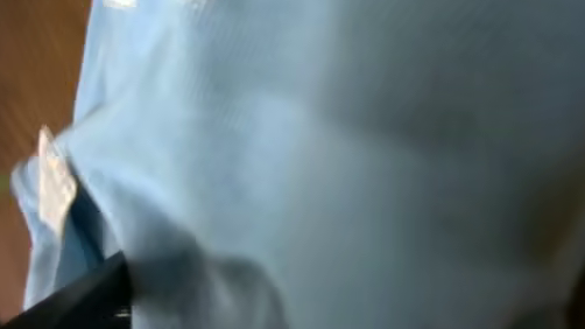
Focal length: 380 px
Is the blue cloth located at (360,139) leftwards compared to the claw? Nope.
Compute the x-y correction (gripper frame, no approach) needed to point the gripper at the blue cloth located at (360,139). Right 1.8 centimeters, up 2.9 centimeters.
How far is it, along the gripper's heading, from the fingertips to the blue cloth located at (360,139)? 1.0 centimeters.
